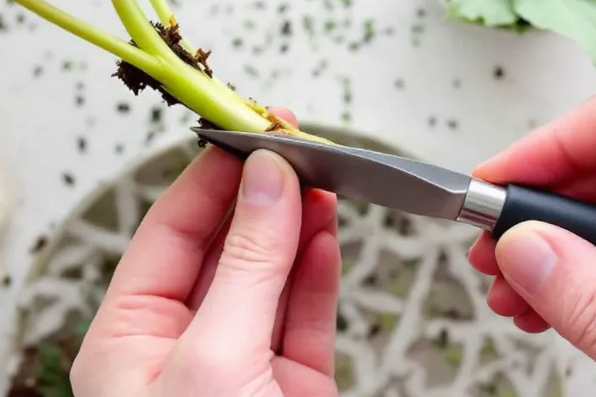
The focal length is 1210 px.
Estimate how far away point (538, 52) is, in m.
0.543
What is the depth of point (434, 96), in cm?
53.9
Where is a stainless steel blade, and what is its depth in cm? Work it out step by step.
Location: (357, 171)
Edges: (194, 131), (462, 199)
Apparent size = √((462 - 194)² + (199 - 131)²) = 276 px
True size ≈ 8.9 cm
Depth = focal length · true size / apparent size = 1210 · 8.9 / 276 = 39.0 cm
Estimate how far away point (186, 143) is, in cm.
50.3
